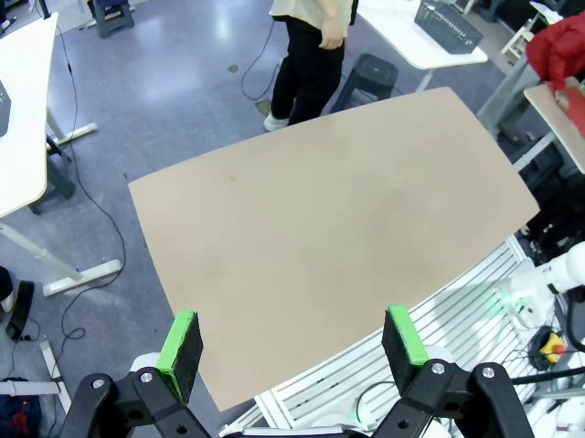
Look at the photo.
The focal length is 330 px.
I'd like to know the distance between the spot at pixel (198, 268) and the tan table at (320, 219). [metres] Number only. 0.316
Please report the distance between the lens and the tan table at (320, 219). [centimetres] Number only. 81.7
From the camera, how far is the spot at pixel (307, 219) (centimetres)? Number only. 81.3
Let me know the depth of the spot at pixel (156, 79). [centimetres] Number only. 211.4
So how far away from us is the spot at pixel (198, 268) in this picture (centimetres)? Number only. 72.5
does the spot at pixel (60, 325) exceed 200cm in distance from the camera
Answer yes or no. No
